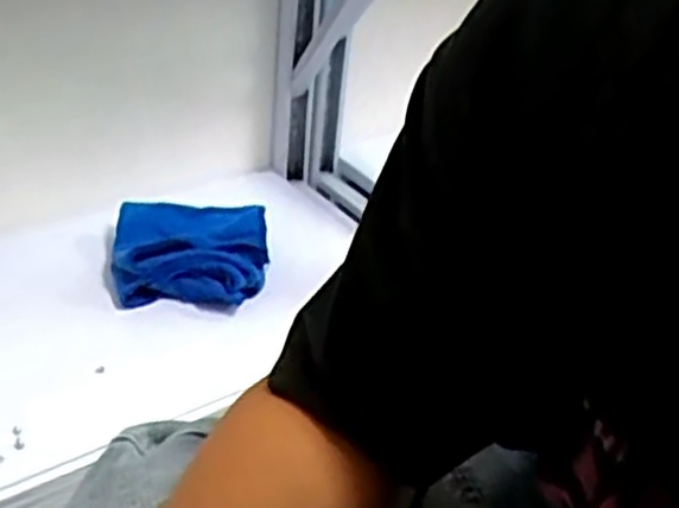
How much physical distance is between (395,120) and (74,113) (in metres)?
0.470

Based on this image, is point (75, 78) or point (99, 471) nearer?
point (99, 471)

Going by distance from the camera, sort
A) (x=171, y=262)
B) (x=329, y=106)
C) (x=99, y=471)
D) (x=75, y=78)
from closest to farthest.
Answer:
1. (x=99, y=471)
2. (x=171, y=262)
3. (x=75, y=78)
4. (x=329, y=106)

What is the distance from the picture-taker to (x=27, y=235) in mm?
1059

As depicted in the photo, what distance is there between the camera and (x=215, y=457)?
36.6cm

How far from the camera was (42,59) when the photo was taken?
0.998 metres

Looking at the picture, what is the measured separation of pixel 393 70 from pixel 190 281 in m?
0.483

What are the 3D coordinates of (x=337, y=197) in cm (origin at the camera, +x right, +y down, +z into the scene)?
(-0.3, -8.3, 127.1)

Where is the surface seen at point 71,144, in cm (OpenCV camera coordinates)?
(-35.5, -14.6, 113.5)

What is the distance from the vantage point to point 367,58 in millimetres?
1188

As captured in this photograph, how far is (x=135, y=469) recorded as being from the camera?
44.7 cm

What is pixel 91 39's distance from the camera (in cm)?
104.0

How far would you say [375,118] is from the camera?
1.273 metres

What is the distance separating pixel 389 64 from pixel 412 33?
0.173 ft

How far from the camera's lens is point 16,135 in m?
1.049

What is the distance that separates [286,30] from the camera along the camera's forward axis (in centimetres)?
112.3

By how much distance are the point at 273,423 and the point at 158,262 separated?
0.589m

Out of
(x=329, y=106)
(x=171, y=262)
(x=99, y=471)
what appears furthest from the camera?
(x=329, y=106)

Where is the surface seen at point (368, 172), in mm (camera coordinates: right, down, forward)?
(44, -124, 1321)

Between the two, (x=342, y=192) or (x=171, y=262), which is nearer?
(x=171, y=262)

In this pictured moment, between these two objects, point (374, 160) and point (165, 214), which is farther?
point (374, 160)

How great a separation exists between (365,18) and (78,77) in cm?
37.3

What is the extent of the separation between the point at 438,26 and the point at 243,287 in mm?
522
